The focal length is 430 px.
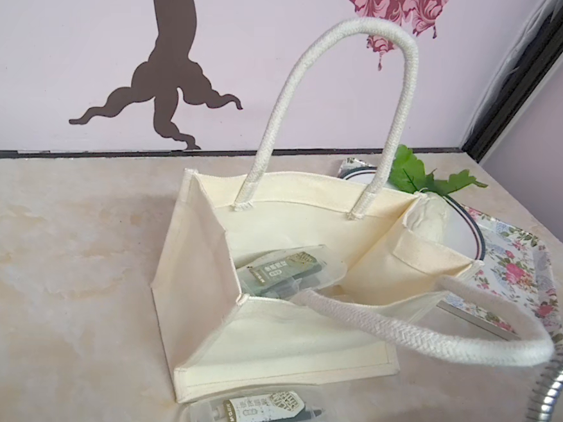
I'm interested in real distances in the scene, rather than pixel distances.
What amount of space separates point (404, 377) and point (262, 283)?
0.594 feet

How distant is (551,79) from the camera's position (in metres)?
0.857

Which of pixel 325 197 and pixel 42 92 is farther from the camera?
pixel 42 92

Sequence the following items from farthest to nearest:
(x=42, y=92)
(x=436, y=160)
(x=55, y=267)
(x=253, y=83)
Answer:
(x=436, y=160)
(x=253, y=83)
(x=42, y=92)
(x=55, y=267)

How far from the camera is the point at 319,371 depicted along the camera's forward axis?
0.419 m

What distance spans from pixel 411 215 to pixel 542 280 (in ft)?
1.107

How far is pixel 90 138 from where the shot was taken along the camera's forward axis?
571 millimetres

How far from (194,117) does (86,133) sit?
6.23 inches

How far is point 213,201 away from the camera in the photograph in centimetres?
35.5

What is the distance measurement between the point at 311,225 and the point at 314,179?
4.7 cm

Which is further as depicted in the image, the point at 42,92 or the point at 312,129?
the point at 312,129

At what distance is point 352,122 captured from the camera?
79.6 centimetres

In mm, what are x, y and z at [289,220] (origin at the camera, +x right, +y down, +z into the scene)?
(4, 9, 417)

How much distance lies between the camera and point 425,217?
1.515 feet

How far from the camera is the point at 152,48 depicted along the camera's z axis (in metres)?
0.554

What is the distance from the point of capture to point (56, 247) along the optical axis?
0.418 m

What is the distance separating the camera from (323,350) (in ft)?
1.314

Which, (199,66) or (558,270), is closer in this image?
(199,66)

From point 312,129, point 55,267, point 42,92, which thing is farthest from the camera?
point 312,129

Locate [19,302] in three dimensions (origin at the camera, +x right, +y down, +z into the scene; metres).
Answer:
(-0.246, 0.079, 0.357)

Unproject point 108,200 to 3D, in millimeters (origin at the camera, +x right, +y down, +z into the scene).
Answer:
(-209, -13, 495)

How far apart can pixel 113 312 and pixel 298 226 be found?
194mm

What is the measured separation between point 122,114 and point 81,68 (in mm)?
80
